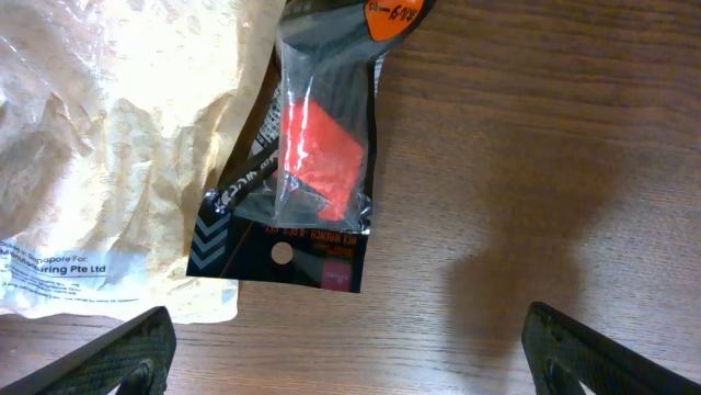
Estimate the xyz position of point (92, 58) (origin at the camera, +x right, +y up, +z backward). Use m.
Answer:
(-0.088, 0.047, -0.119)

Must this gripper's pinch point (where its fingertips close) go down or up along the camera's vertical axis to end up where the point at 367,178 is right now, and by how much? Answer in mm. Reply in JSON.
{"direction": "up", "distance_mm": 42}

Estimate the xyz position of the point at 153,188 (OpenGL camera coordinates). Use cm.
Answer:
(-7.7, 0.4, -13.7)

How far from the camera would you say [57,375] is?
0.06 m

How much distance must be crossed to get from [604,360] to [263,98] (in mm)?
133

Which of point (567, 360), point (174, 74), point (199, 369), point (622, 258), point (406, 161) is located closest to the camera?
point (567, 360)

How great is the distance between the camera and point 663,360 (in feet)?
0.73

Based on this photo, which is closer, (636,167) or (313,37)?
(313,37)

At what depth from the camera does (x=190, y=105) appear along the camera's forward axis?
0.464 feet

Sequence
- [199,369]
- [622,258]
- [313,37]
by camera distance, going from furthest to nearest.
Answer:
[199,369] → [622,258] → [313,37]

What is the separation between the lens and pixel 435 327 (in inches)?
8.13

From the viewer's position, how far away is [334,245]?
16.8cm

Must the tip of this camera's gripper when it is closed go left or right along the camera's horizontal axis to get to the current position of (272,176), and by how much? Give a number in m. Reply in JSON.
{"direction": "left", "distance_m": 0.031}

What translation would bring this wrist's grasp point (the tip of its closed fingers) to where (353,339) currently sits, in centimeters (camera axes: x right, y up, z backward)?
(0.2, -5.0, -11.4)

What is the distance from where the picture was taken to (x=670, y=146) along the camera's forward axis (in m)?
0.16

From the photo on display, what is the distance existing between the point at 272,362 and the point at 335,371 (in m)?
0.04

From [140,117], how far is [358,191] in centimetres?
9.1

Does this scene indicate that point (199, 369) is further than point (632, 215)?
Yes

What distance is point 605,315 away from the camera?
0.20 meters

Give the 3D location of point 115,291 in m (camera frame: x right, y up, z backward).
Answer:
(-0.097, -0.038, -0.144)

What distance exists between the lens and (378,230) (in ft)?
0.58

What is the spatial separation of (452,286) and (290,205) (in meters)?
0.11

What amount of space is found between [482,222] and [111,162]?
160mm

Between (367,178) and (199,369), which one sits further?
(199,369)

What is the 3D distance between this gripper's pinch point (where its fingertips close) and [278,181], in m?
0.06

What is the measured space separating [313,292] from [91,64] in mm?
139

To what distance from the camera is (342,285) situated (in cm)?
17.2
